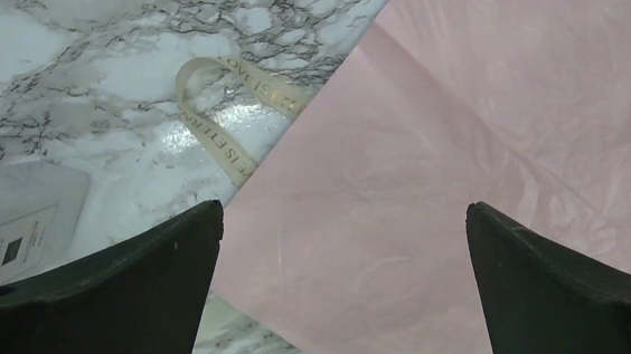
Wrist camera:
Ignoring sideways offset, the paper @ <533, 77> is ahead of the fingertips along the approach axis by 23.8 cm.
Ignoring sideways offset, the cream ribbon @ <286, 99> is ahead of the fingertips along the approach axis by 19.6 cm.
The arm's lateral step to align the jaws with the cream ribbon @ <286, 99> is 5.7 cm left.
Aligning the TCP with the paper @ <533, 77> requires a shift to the right.
